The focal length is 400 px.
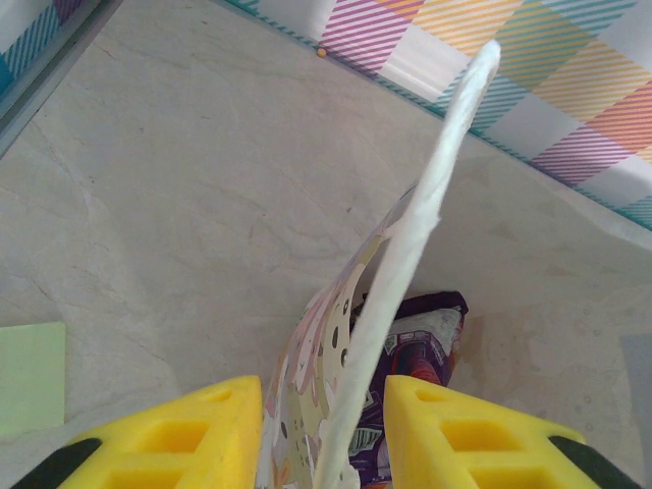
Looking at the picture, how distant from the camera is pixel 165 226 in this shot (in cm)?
37.2

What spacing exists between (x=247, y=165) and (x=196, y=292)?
14.4 cm

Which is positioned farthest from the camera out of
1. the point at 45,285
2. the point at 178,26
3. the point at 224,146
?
the point at 178,26

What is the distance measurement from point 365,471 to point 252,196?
27.9 centimetres

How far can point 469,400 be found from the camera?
0.246ft

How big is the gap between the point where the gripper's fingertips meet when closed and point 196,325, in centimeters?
28.6

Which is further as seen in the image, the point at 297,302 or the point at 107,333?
the point at 297,302

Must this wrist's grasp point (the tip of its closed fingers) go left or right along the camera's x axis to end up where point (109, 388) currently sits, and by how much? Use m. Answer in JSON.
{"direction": "left", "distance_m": 0.169}

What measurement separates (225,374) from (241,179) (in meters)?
0.19

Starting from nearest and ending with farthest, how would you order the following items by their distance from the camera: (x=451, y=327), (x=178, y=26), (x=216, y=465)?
1. (x=216, y=465)
2. (x=451, y=327)
3. (x=178, y=26)

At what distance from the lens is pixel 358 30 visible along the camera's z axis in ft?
1.61

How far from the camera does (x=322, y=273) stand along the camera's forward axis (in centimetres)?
41.0

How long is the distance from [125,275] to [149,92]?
195 millimetres

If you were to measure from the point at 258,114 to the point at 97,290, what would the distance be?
0.807 feet

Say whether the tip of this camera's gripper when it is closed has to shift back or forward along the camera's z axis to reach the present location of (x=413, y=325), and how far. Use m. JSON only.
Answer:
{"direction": "forward", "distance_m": 0.175}

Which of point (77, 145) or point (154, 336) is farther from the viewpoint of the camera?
point (77, 145)

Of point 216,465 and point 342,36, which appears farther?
point 342,36

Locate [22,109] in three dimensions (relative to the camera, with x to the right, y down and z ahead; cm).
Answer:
(-28.2, -12.9, 37.5)

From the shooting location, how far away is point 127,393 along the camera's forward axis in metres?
0.32

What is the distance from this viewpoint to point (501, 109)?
0.53 meters

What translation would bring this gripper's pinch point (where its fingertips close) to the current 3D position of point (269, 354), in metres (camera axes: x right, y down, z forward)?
(-0.047, 0.064, 0.274)

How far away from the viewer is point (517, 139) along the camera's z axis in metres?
0.56

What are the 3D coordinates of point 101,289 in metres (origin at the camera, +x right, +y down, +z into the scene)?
(-0.185, 0.037, 0.337)

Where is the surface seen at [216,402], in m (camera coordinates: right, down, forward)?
(-0.020, 0.030, 0.076)

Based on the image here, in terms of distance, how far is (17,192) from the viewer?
0.34m

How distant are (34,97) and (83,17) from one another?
0.451 feet

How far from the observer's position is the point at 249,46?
0.47 m
